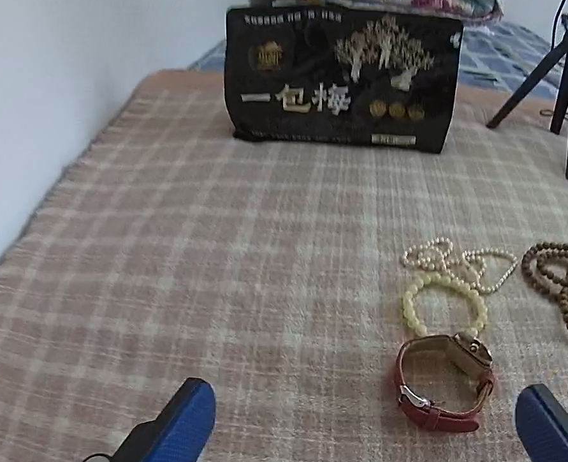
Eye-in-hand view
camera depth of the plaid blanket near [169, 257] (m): 0.296
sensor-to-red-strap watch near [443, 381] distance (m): 0.205
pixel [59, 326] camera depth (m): 0.253
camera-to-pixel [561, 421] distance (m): 0.067
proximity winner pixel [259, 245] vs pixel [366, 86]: pixel [259, 245]
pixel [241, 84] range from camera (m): 0.389
